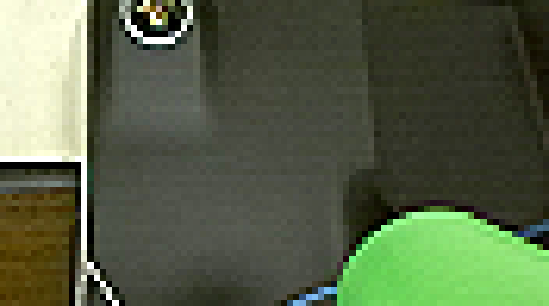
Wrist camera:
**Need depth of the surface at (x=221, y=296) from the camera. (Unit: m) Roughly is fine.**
About 0.40 metres.

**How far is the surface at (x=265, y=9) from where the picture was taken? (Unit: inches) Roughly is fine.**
About 19 inches.

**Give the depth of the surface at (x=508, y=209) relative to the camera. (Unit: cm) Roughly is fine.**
About 50 centimetres.

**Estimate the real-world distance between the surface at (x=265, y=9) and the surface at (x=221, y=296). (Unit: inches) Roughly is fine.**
About 9 inches.

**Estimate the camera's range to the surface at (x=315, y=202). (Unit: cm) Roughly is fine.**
About 44 centimetres.

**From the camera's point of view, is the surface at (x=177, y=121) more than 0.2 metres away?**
Yes.

